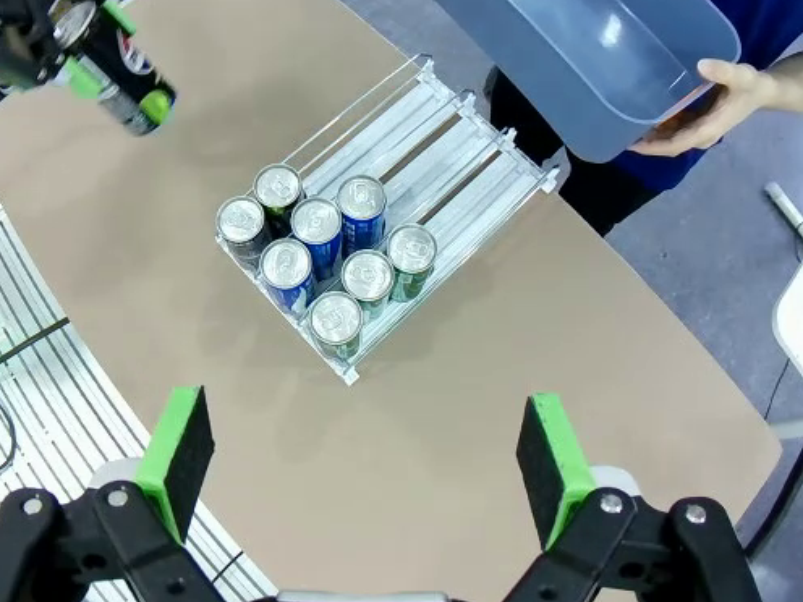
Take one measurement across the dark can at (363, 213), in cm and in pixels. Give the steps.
True span ~ 4.3 cm
Edges: (342, 216), (384, 211)
Apparent span = sqrt((384 - 342)**2 + (216 - 211)**2) = 42 px
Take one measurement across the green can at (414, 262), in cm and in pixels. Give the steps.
True span ~ 4.2 cm
Edges: (392, 262), (434, 262)
Apparent span = 434 - 392 = 42 px
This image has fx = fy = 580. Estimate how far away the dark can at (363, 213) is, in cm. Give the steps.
Distance = focal length * true span / apparent span = 580 * 4.3 / 42 = 59.4 cm
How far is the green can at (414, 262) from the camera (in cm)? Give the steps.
Distance = focal length * true span / apparent span = 580 * 4.2 / 42 = 58.0 cm
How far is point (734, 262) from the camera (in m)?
1.677
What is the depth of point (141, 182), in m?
0.758
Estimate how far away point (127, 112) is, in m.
0.427
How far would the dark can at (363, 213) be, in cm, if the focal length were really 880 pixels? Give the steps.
Distance = focal length * true span / apparent span = 880 * 4.3 / 42 = 90.1 cm
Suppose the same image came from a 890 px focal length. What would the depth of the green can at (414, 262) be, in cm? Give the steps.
Distance = focal length * true span / apparent span = 890 * 4.2 / 42 = 89.0 cm
